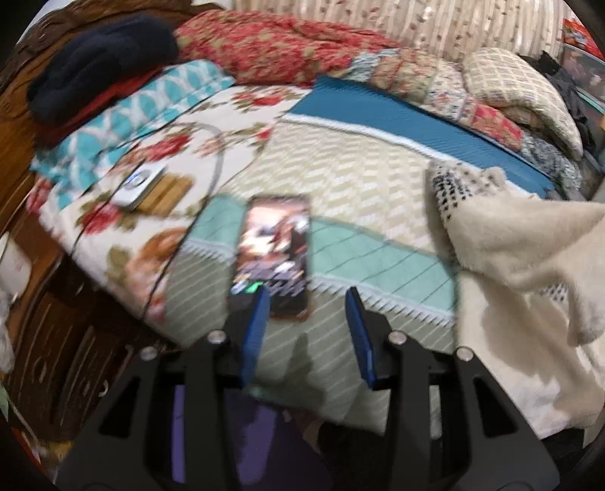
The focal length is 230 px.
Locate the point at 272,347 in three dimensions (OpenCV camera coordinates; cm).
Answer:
(-2.8, 9.4, 18.7)

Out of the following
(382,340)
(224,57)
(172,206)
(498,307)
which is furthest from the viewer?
(224,57)

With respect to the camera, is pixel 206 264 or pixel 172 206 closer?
pixel 206 264

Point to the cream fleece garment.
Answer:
[511, 242]

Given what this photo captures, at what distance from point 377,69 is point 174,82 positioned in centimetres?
61.5

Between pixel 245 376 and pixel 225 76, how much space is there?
85.9 centimetres

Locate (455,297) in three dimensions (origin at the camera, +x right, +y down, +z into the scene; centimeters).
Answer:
(18.1, 7.0, 23.2)

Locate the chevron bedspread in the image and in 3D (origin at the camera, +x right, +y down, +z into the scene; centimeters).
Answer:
(359, 181), at (8.3, -8.8, 34.1)

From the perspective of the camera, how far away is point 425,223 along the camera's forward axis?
1.010 feet

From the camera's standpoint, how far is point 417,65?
2.311 feet

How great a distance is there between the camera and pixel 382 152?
0.42m

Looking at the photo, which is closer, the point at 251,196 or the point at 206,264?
the point at 206,264

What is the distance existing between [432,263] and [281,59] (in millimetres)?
734

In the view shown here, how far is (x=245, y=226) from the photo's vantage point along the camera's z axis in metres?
0.27

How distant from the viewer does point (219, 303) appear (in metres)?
0.21

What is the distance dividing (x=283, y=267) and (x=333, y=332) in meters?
0.08

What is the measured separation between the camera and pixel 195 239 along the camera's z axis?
10.15 inches

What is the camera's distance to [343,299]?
8.77 inches

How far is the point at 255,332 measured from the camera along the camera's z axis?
0.285 ft

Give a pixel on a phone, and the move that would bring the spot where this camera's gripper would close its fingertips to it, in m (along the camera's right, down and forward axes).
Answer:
(274, 257), offset (-0.031, -0.016, 0.111)
